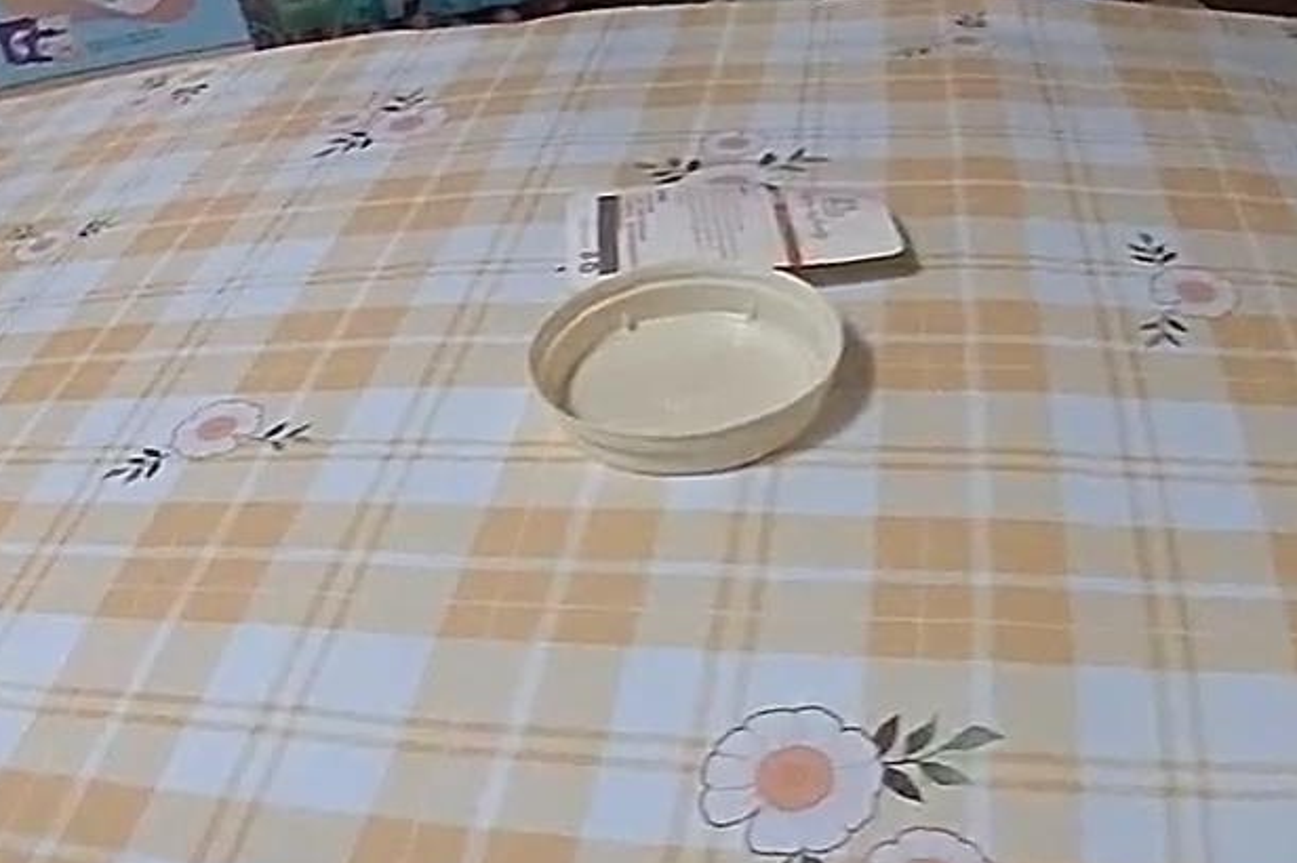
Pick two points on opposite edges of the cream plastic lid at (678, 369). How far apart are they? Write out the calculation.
Real span ~ 9.2 cm
Edges: (531, 369), (836, 369)
Apparent span = 836 - 531 = 305 px
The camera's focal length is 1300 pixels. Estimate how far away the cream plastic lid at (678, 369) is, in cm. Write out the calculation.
Distance = focal length * real span / apparent span = 1300 * 9.2 / 305 = 39.2 cm
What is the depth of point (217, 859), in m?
0.288
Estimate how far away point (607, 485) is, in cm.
35.8
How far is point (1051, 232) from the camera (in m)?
0.410
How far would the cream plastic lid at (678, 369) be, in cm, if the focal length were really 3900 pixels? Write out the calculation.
Distance = focal length * real span / apparent span = 3900 * 9.2 / 305 = 117.6 cm
